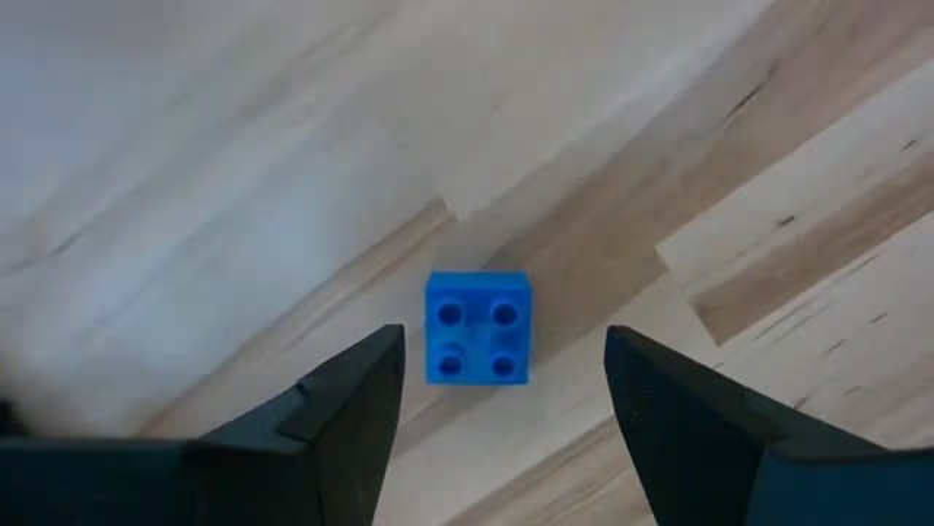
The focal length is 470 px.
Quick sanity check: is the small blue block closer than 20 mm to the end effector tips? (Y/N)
N

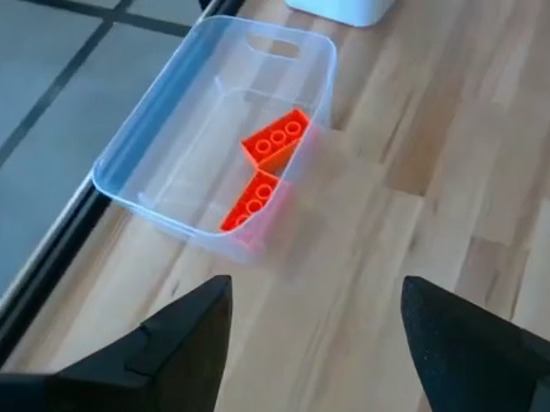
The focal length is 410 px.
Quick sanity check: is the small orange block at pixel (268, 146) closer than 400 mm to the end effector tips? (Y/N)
Y

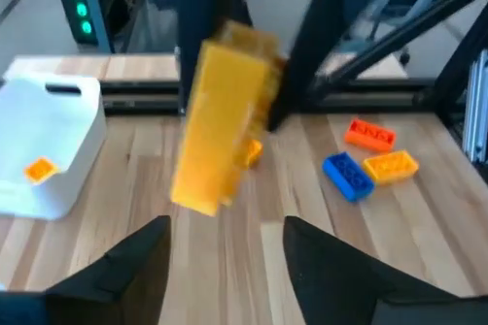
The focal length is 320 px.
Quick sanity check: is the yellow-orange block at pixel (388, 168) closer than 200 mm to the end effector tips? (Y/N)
N

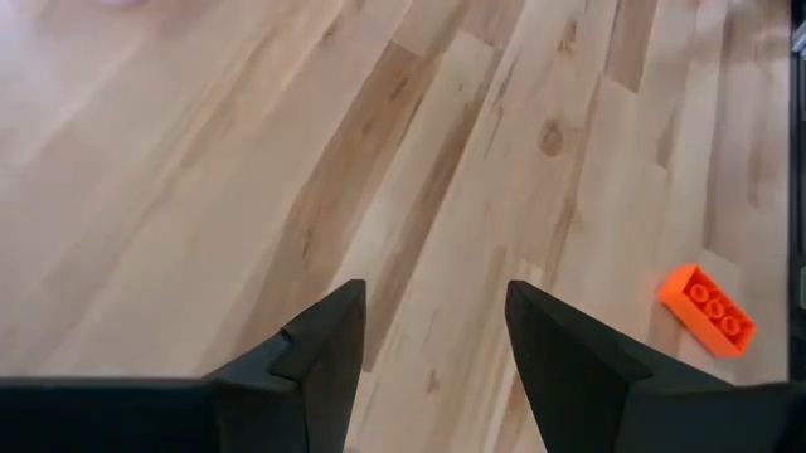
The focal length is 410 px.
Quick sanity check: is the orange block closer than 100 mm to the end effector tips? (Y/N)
N

